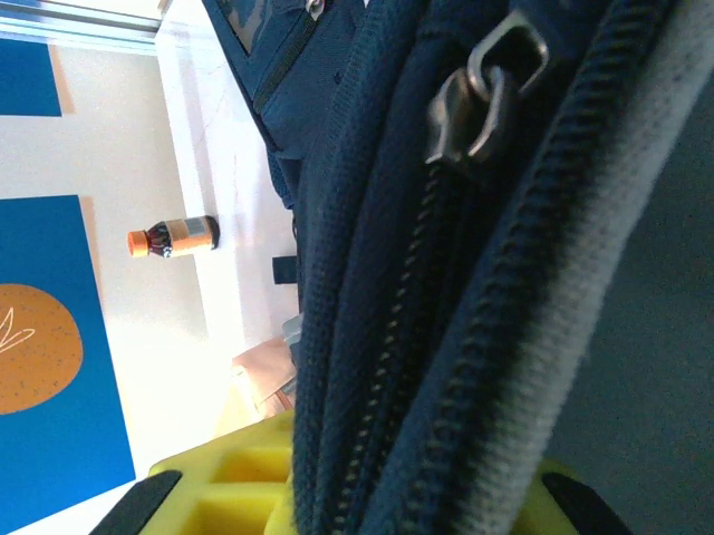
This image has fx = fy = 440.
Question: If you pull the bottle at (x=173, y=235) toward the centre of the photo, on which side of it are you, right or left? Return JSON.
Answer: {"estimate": "right"}

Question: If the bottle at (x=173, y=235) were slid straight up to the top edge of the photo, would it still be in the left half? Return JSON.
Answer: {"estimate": "yes"}

